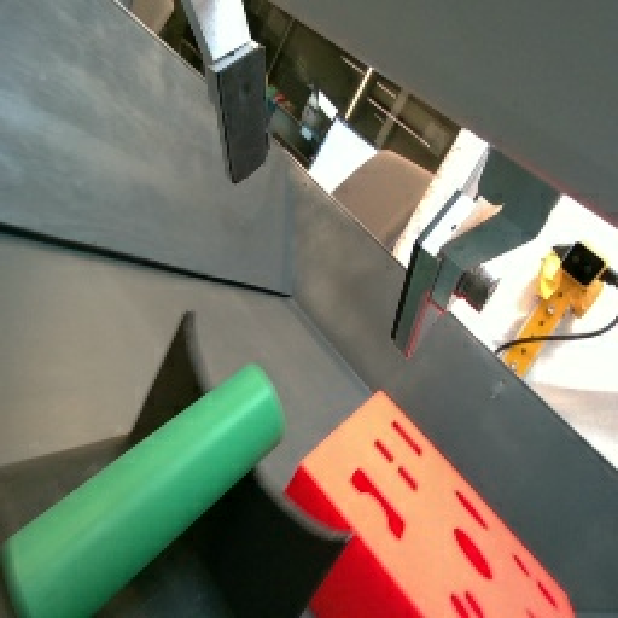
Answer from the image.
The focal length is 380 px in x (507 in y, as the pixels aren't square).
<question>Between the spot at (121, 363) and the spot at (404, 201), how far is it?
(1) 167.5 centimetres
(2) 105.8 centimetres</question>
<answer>2</answer>
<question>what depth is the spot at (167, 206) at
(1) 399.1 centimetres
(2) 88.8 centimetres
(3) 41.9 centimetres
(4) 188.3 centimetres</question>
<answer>3</answer>
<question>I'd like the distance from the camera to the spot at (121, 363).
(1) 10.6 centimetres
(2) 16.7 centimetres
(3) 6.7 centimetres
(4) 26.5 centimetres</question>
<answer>4</answer>
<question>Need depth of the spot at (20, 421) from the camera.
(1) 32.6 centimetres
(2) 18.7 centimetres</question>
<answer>2</answer>
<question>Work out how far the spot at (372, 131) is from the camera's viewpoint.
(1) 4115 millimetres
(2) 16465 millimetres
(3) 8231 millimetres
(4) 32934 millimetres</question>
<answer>1</answer>
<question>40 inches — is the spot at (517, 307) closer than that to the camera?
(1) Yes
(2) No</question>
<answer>1</answer>
